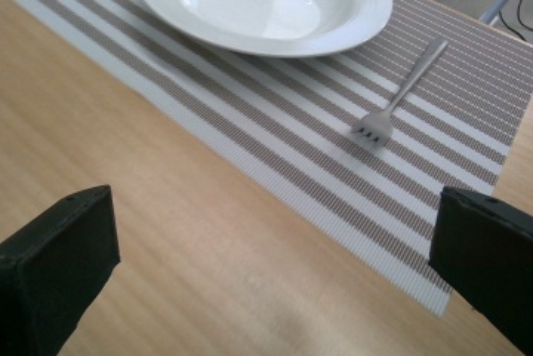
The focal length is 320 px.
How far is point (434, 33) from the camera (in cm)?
30.3
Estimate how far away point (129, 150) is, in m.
0.201
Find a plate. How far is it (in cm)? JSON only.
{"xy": [262, 27], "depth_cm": 27.5}
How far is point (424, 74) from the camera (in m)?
0.267
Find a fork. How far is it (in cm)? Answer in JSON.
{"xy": [373, 126], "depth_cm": 21.7}
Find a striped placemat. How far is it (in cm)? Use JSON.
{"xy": [268, 109], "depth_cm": 23.0}
